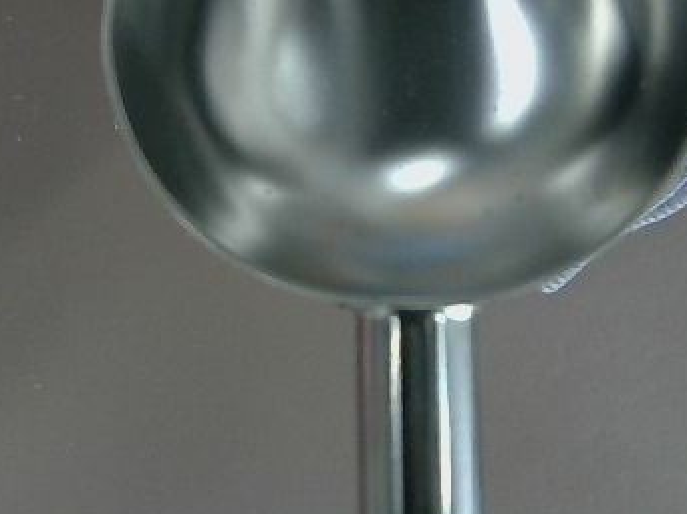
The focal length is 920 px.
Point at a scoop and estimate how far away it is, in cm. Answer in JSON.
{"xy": [412, 46], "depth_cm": 12.8}
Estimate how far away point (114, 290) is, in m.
0.322
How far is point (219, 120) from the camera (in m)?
0.132
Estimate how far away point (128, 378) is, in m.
0.330
